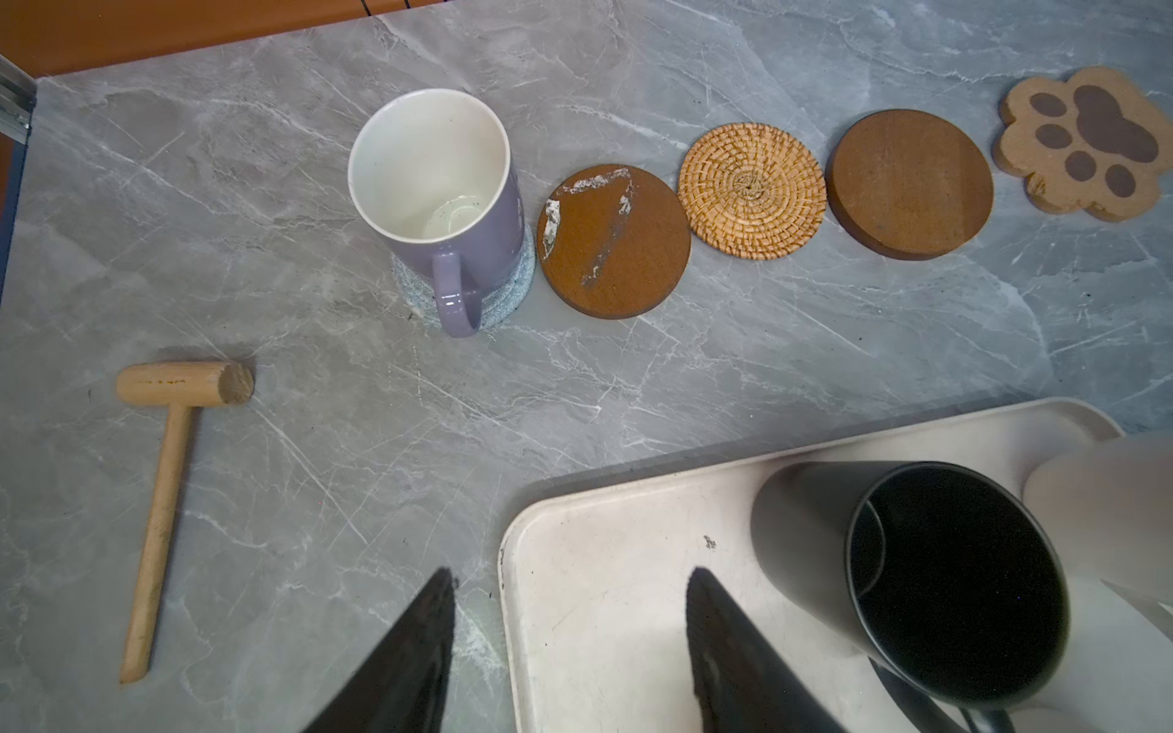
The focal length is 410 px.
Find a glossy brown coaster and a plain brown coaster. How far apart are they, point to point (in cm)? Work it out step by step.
Glossy brown coaster: at (613, 240), depth ~ 29.0 cm
Plain brown coaster: at (910, 181), depth ~ 29.1 cm
Offset in the image plane ~ 21.5 cm
Depth offset = 29.1 - 29.0 = 0.1 cm
Total distance = sqrt(offset in the image plane**2 + depth offset**2) = sqrt(21.5**2 + 0.1**2) = 21.5 cm
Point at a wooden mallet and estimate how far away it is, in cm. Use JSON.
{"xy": [185, 385], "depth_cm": 26.3}
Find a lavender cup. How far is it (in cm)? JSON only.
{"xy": [429, 171], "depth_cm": 26.8}
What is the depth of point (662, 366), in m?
0.280
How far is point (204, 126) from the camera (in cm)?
34.3
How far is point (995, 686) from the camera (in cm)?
15.4
